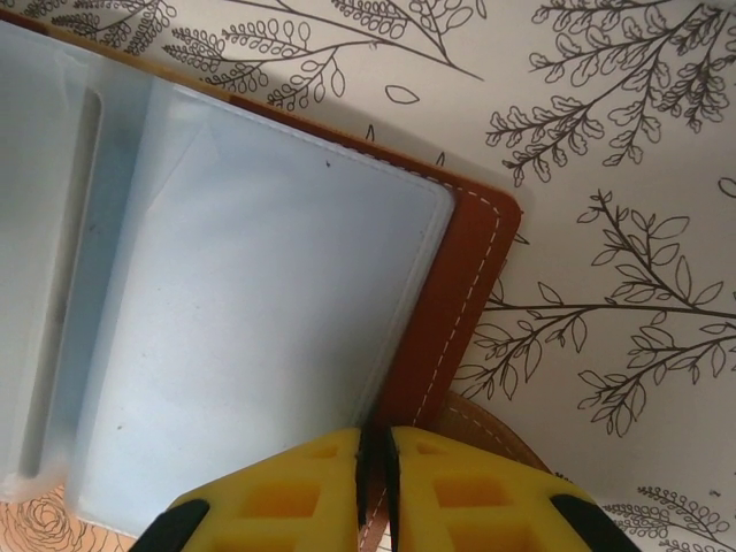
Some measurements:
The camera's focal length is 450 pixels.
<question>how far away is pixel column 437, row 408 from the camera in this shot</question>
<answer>90 mm</answer>
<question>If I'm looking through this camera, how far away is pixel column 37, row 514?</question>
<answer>120 mm</answer>
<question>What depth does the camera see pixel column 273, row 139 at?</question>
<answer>81 mm</answer>
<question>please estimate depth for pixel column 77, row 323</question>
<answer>94 mm</answer>
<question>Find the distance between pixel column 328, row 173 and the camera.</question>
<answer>81 mm</answer>
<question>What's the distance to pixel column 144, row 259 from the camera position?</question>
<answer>88 mm</answer>
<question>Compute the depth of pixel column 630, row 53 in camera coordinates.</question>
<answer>77 mm</answer>
